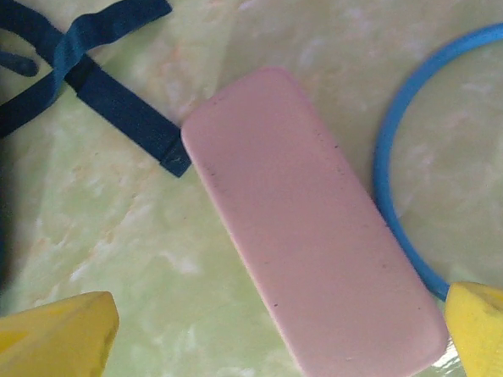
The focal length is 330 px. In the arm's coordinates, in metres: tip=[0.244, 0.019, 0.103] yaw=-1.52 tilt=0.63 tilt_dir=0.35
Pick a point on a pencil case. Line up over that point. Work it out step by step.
Pencil case: pixel (309, 258)
Going straight down, the gripper lands at: (307, 274)
Offset right in the image ≈ 0.001 m
Offset up in the image ≈ 0.007 m
Image right, in the arm's axes = (cos(yaw), sin(yaw)) = (cos(-1.52), sin(-1.52)) = (0.051, -0.999)
Image up, in the arm's axes = (-sin(yaw), cos(yaw)) = (0.999, 0.051)
Move = offset right * image right + offset up * image up = 0.001 * (0.051, -0.999) + 0.007 * (0.999, 0.051) = (0.007, -0.001) m
Goal = tip + move = (0.244, 0.019) + (0.007, -0.001) = (0.251, 0.018) m
Length of the move = sqrt(0.007^2 + (-0.001)^2) = 0.007 m
Lined up before moving (within 0.02 m)? 0.007 < 0.02, so yes
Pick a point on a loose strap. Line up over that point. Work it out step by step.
Loose strap: pixel (102, 89)
Going straight down, the gripper lands at: (307, 274)
Offset right in the image ≈ -0.137 m
Offset up in the image ≈ 0.117 m
Image right, in the arm's axes = (cos(yaw), sin(yaw)) = (cos(-1.52), sin(-1.52)) = (0.051, -0.999)
Image up, in the arm's axes = (-sin(yaw), cos(yaw)) = (0.999, 0.051)
Move = offset right * image right + offset up * image up = -0.137 * (0.051, -0.999) + 0.117 * (0.999, 0.051) = (0.110, 0.143) m
Goal = tip + move = (0.244, 0.019) + (0.110, 0.143) = (0.354, 0.162) m
Length of the move = sqrt(0.110^2 + 0.143^2) = 0.180 m
Lined up before moving (within 0.02 m)? 0.180 >= 0.02, so no
